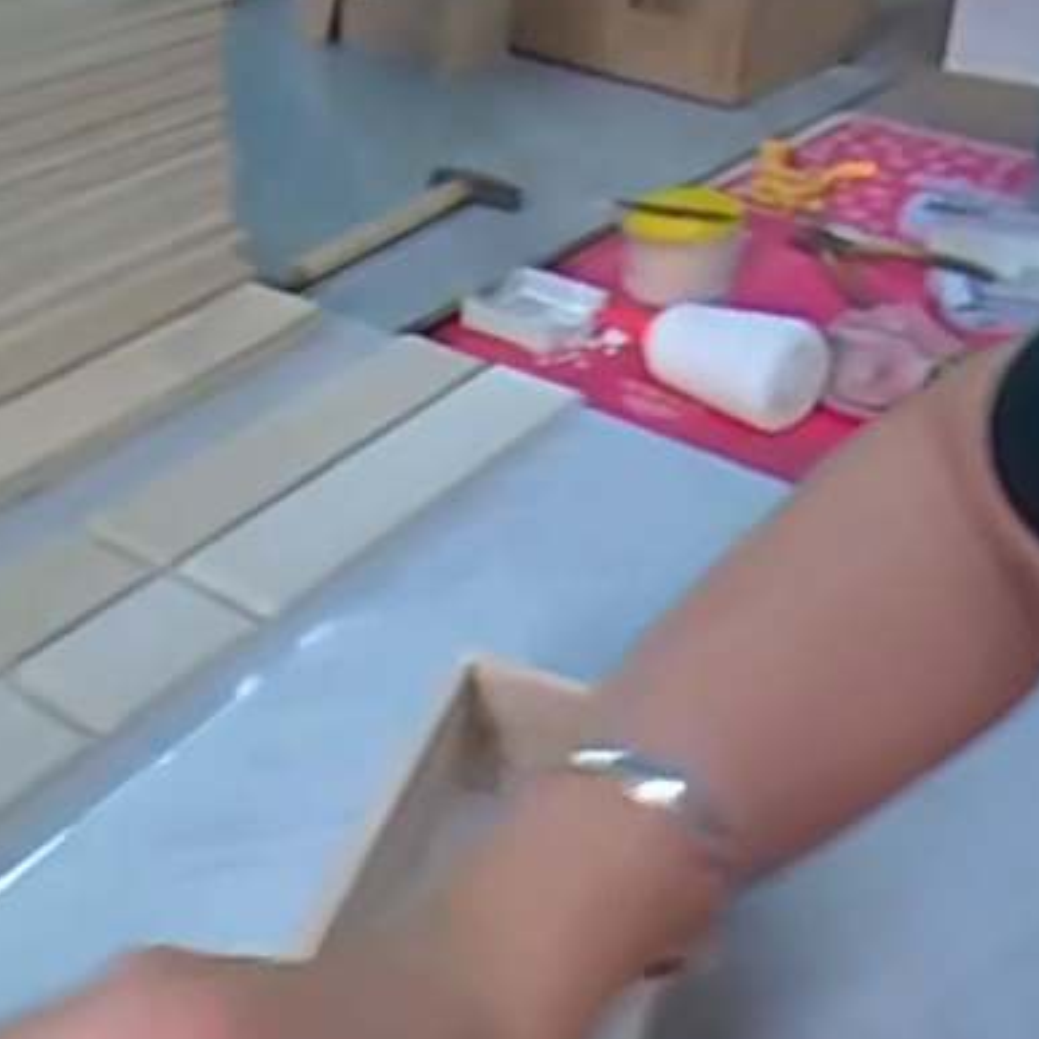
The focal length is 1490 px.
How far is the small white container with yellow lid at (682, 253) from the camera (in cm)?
104.4
